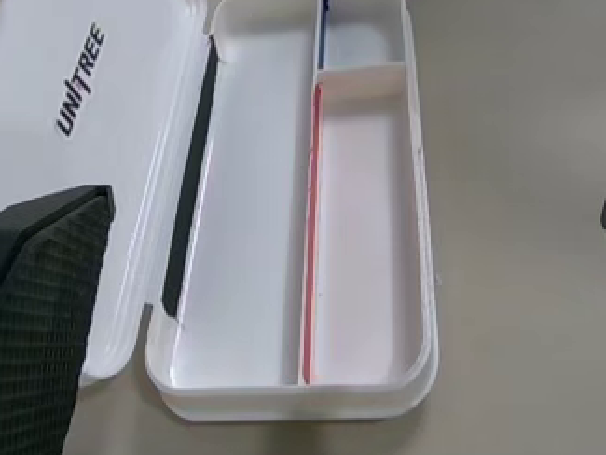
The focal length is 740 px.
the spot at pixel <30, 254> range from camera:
7.6 centimetres.
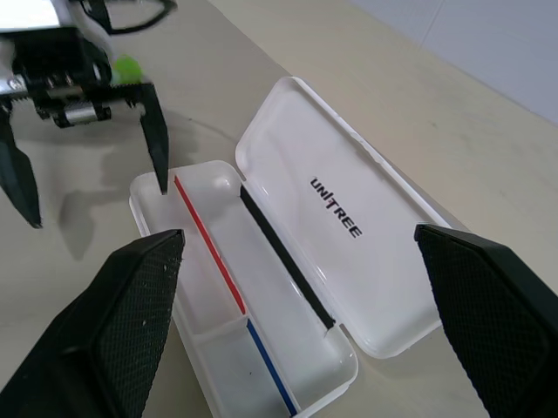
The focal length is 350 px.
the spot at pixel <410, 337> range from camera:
19.7 centimetres.
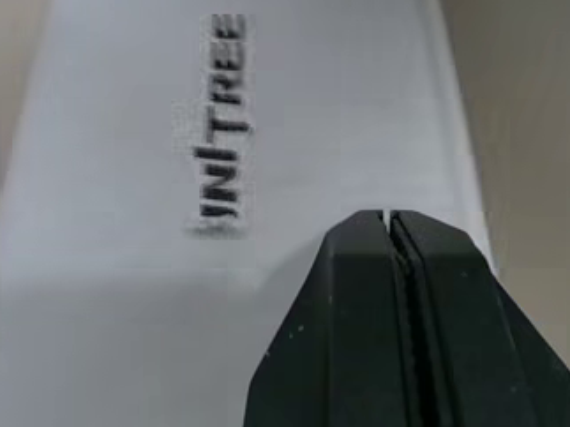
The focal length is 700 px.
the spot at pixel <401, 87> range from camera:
11.1 centimetres.
